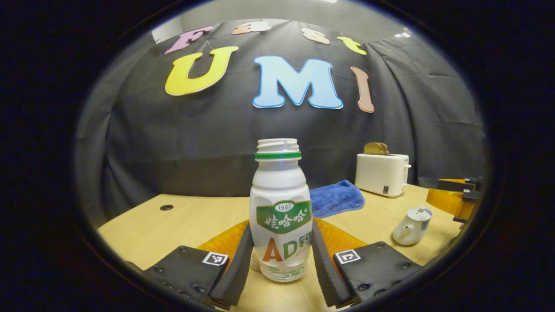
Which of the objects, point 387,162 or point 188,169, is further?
point 188,169

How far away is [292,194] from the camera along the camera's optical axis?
94mm

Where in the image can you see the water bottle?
(281, 216)

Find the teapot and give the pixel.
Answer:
(412, 226)

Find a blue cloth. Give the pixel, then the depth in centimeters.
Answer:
(337, 199), 39.4 centimeters

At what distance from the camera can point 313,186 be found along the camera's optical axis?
566mm

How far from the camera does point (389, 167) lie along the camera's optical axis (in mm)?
380

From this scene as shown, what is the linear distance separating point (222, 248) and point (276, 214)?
0.05 m

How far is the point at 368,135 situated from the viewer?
0.59 meters

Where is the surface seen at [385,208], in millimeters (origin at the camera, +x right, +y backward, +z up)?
(327, -316, -175)

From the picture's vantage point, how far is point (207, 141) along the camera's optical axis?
46.8 centimetres

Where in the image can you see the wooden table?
[173,225]

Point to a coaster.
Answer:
[256, 264]

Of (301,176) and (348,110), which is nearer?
(301,176)

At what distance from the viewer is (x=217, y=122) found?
1.526 feet

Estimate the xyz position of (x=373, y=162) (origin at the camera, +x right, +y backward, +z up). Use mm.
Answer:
(362, -462, -16)

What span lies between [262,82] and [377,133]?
0.63m

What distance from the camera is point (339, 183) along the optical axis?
51.3 cm

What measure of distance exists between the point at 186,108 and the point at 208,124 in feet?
0.45

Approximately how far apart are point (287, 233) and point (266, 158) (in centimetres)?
6.6

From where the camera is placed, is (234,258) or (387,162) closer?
(234,258)

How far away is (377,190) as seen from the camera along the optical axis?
17.14 inches

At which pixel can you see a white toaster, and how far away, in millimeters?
[382, 173], 414 millimeters
